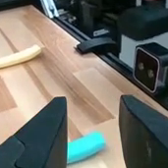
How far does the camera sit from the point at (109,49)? approx. 494 mm
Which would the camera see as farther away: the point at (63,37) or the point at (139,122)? the point at (63,37)
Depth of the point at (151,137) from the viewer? approx. 78 mm
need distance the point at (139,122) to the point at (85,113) approx. 280 mm
